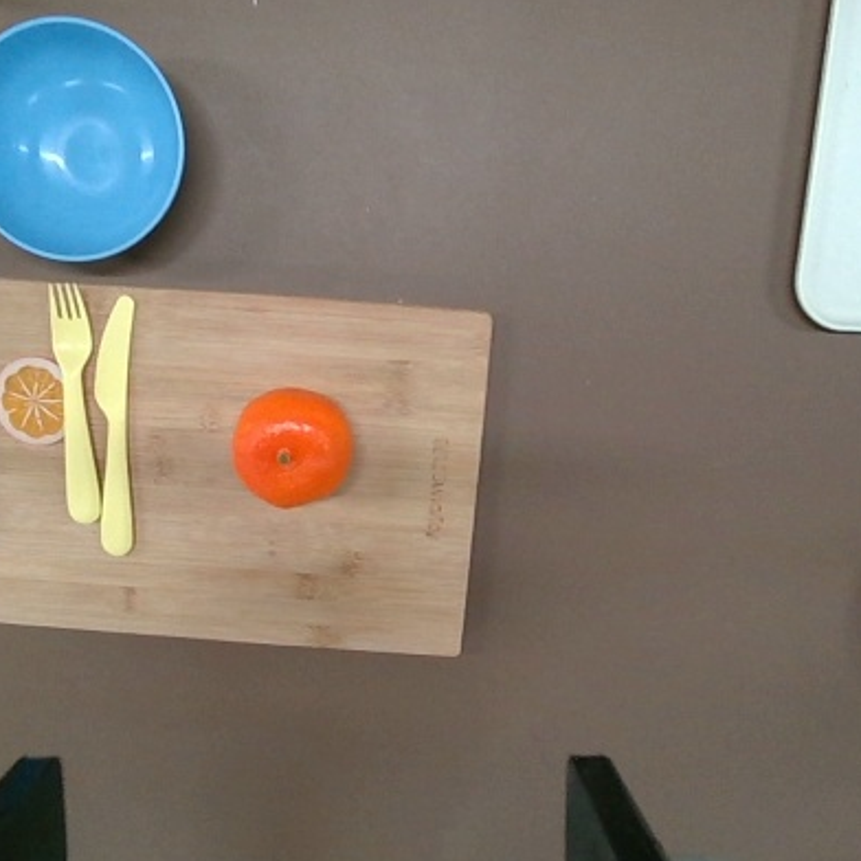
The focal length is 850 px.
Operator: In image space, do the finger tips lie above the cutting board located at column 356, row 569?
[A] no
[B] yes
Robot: [A] no
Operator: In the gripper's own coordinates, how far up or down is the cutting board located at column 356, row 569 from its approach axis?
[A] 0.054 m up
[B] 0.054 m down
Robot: [B] 0.054 m down
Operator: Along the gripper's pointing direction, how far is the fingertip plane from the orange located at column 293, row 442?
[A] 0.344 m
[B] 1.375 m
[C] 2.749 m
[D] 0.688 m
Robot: [A] 0.344 m
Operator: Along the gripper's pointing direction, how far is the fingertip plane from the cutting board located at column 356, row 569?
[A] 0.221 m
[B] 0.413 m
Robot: [B] 0.413 m
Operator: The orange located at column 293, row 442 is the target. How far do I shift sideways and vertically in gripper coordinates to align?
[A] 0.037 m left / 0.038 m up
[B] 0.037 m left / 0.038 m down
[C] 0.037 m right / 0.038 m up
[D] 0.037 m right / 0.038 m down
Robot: [A] 0.037 m left / 0.038 m up
